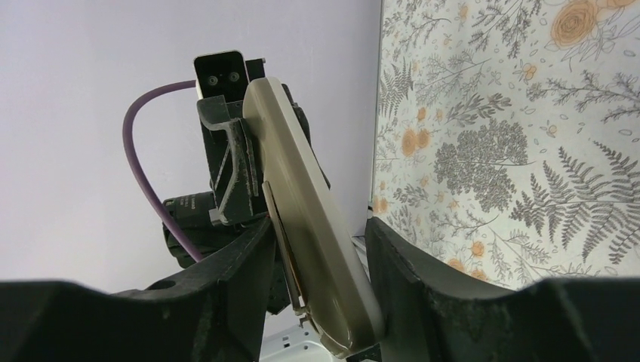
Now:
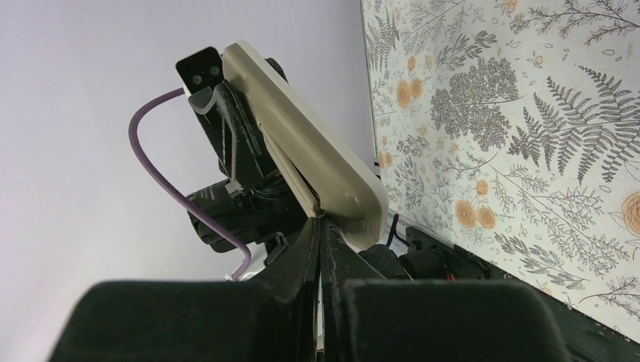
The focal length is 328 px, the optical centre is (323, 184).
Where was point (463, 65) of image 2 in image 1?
[473, 123]
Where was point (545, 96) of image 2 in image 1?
[555, 165]
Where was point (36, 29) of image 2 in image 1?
[58, 16]
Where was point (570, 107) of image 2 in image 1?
[580, 180]
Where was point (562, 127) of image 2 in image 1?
[570, 199]
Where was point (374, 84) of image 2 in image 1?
[381, 129]
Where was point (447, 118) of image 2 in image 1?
[451, 172]
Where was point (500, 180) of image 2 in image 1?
[498, 244]
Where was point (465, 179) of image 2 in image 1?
[461, 237]
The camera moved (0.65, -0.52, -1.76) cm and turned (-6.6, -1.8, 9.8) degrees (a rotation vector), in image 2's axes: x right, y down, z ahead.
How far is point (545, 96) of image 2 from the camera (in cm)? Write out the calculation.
Same point in image 1: (555, 165)
Lens distortion: small
With the camera's turn undone = (555, 165) rotated by (6.6, 1.8, -9.8) degrees = (566, 84)
Parallax in x = 566 − 545 = 21 px
Pixels from centre = 566 − 323 = 243 px
Depth = (focal length × move right − pixels from centre × move ahead) / parallax = (328 × 0.65 − 243 × (-1.76)) / 21 = (213.2 − (-427.68)) / 21 = 640.88 / 21 = 30.5 cm
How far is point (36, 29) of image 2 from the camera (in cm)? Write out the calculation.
Same point in image 1: (58, 16)
Lens distortion: small
With the camera's turn undone = (58, 16) rotated by (6.6, 1.8, -9.8) degrees = (31, 21)
Parallax in y = 21 − 29 = -8 px, too small to triangulate
Estimated depth ≈ 55.5 cm
